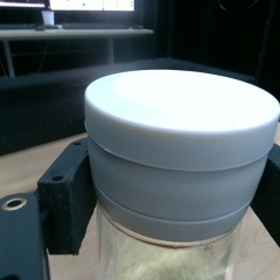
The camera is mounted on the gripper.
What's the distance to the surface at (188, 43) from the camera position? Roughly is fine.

about 63 in

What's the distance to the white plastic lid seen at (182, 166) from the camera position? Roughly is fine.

about 2 in

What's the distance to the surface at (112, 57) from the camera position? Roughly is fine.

about 76 in

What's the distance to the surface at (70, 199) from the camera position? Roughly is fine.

about 3 in

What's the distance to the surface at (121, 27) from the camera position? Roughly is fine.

about 65 in

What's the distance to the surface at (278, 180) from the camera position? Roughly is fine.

about 3 in

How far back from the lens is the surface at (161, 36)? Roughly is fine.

about 71 in

